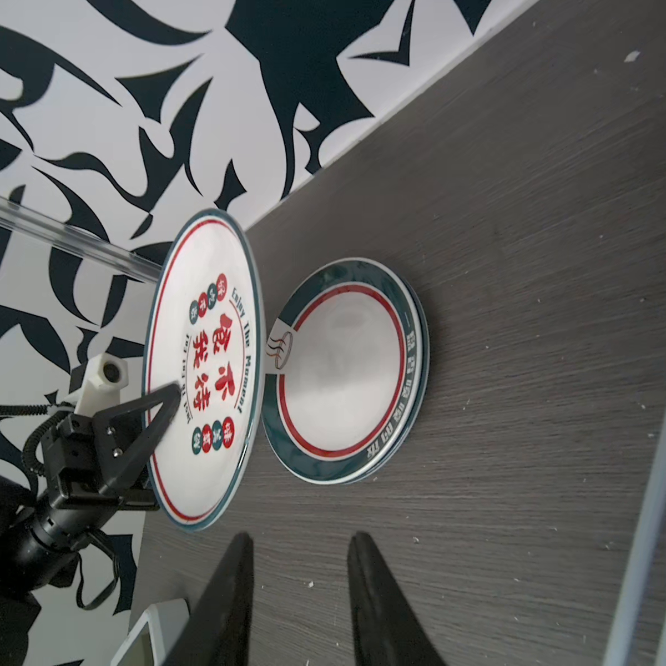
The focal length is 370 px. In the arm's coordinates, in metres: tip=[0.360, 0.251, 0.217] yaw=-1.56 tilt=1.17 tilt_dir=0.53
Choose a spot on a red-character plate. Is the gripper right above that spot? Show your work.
Red-character plate: at (206, 315)
Where the gripper would land: (569, 540)
Gap right in the picture ≈ -0.151 m
Gap up in the picture ≈ 0.144 m
Picture right, in the arm's axes = (cos(yaw), sin(yaw)) = (cos(-1.56), sin(-1.56)) = (0.011, -1.000)
Picture up, in the arm's axes = (-sin(yaw), cos(yaw)) = (1.000, 0.011)
Move = gap right × picture right + gap up × picture up = -0.151 × (0.011, -1.000) + 0.144 × (1.000, 0.011) = (0.142, 0.153) m
New position = tip + move = (0.360, 0.251) + (0.142, 0.153) = (0.502, 0.404) m
Distance to move = √(0.142² + 0.153²) = 0.209 m
Lined up (within 0.02 m)? 0.209 ≥ 0.02, so no
